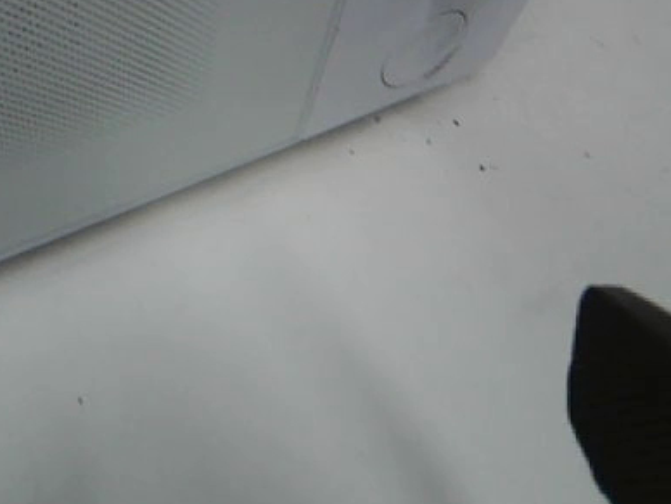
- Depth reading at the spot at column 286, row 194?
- Roughly 30.3 centimetres from the viewpoint.
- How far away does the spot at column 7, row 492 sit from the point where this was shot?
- Estimated at 23.0 centimetres.
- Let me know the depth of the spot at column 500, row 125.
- The depth is 34.3 centimetres.
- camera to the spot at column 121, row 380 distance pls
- Around 25.3 centimetres.
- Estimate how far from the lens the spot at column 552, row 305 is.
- Approximately 30.2 centimetres.
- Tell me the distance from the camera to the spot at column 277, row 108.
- 26.9 centimetres from the camera.
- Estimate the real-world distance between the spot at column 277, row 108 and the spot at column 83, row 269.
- Straight line: 8.1 centimetres.
